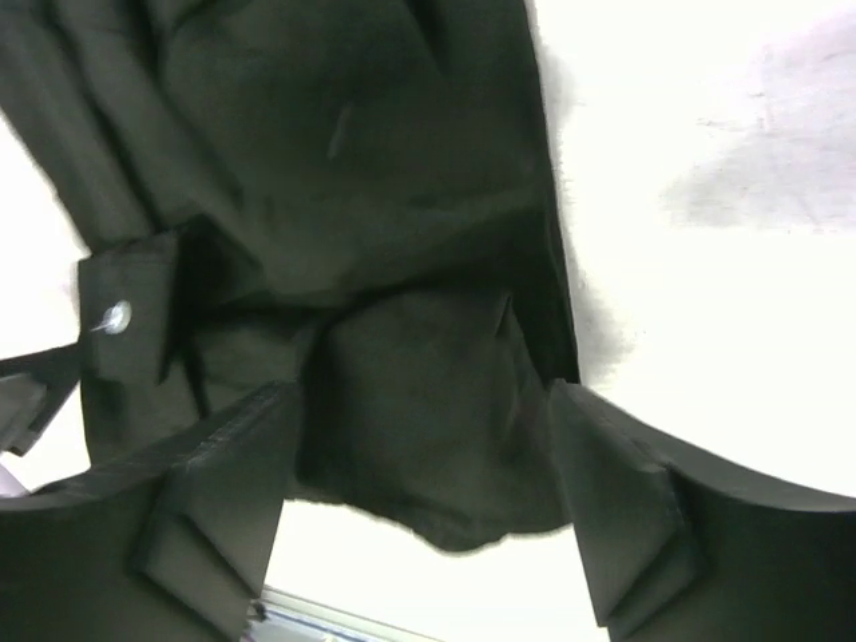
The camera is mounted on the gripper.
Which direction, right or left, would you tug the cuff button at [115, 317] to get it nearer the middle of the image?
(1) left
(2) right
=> 2
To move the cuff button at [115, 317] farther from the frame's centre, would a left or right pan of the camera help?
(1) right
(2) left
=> 1
